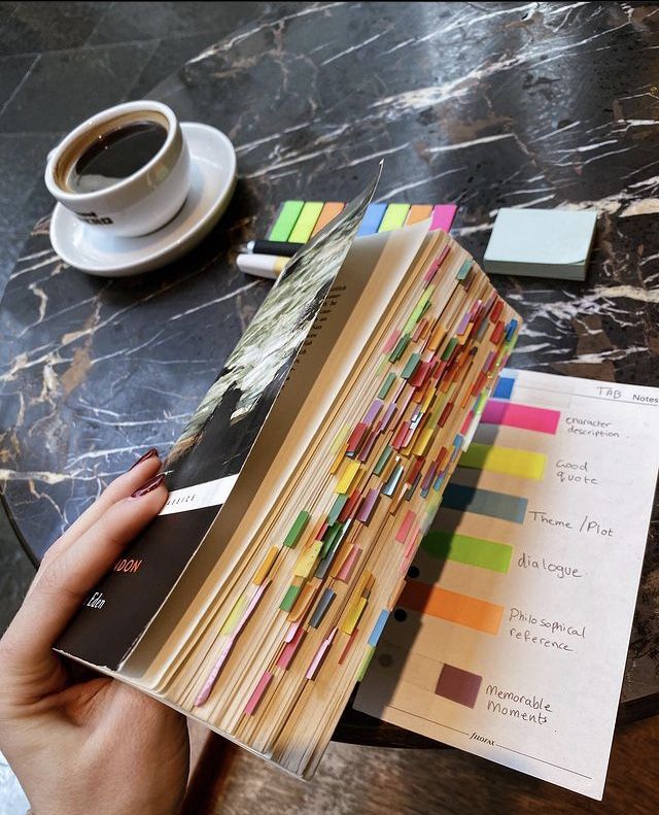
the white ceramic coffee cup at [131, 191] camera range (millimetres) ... 808
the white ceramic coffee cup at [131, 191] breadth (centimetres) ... 10.8
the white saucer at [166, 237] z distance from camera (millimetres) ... 865
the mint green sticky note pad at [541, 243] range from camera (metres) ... 0.756
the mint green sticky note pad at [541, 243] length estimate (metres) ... 0.073
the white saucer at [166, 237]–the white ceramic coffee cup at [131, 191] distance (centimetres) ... 6.4
